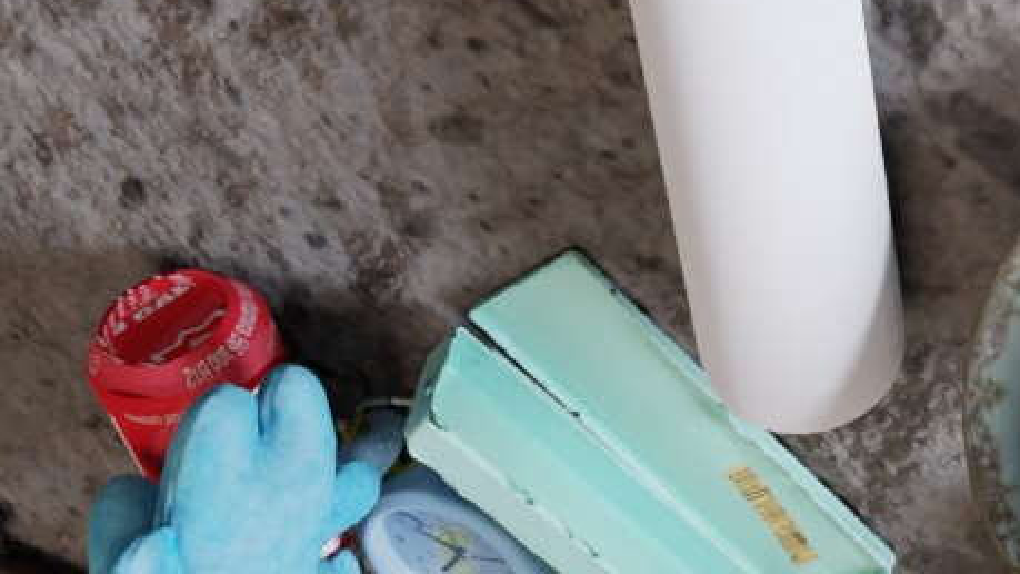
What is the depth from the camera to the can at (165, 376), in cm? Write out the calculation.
Opposite edges: (113, 426), (256, 290)
True size parallel to the image plane ≈ 8.2 cm
Apparent size = √((256 − 113)² + (426 − 290)²) = 197 px
Focal length ≈ 2040 px
Distance from the camera = focal length × true size ÷ apparent size = 2040 × 8.2 ÷ 197 = 84.9 cm
